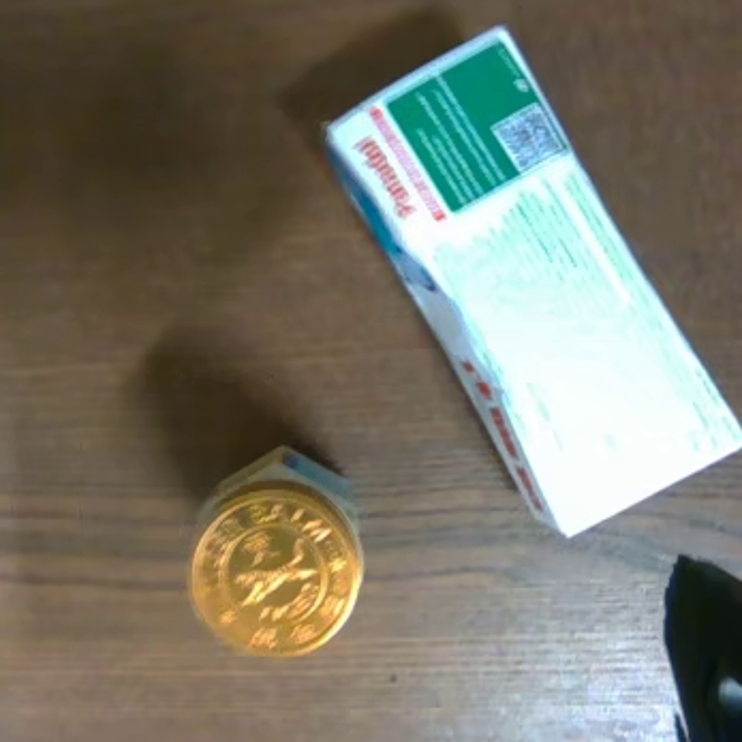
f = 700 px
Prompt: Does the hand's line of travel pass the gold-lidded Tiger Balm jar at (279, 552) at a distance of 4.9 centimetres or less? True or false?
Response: true

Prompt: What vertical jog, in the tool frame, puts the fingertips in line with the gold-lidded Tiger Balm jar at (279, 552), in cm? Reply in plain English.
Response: Move the gripper 3.5 centimetres down.

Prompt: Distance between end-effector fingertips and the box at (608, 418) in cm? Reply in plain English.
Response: 11.2 centimetres, roughly.

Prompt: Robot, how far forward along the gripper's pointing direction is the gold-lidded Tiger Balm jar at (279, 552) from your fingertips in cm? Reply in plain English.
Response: About 5.2 centimetres.

